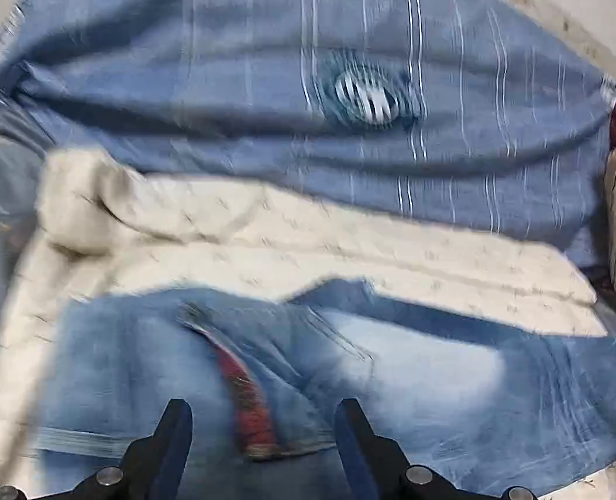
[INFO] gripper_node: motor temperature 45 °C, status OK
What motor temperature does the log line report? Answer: 45 °C
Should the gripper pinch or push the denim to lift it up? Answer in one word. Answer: Pinch
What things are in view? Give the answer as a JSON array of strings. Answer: ["faded blue denim", "cream patterned sheet", "blue striped fabric", "red strip", "black gripper fingers"]
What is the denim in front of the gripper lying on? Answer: It is lying on a cream sheet with a small pattern.
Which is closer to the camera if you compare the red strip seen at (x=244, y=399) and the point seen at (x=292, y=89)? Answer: the red strip
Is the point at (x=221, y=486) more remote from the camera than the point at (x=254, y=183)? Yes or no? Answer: no
